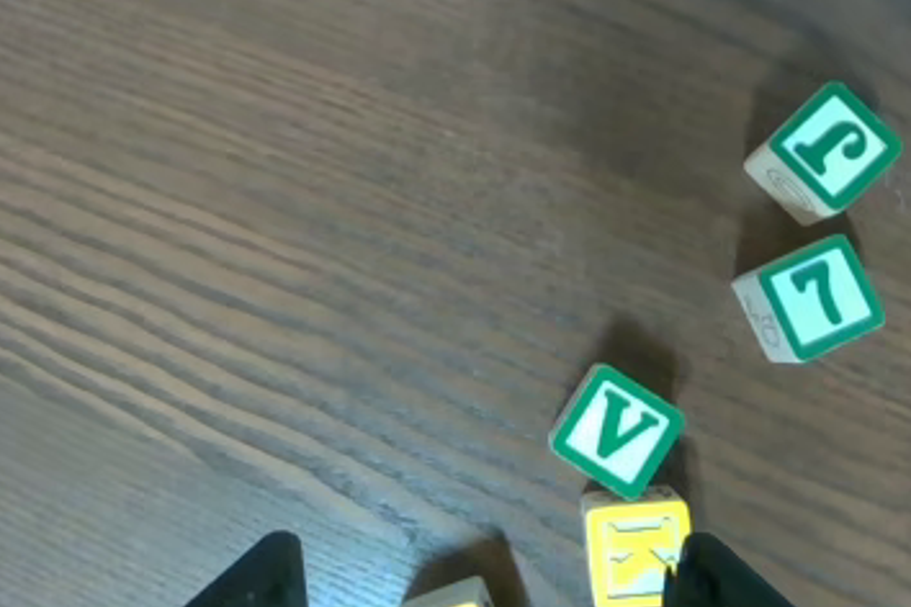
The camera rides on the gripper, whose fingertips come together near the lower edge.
[request] You're trying to reach the yellow-edged block at (636, 531). Move left or right? Reply in plain English.
[reply] It's right for the yellow-edged block at (636, 531).
[request] How much reach is still needed along the approach axis to get level with the yellow-edged block at (636, 531)? I need it in centimetres. Reply in plain English.
[reply] About 11.7 centimeters along the axis.
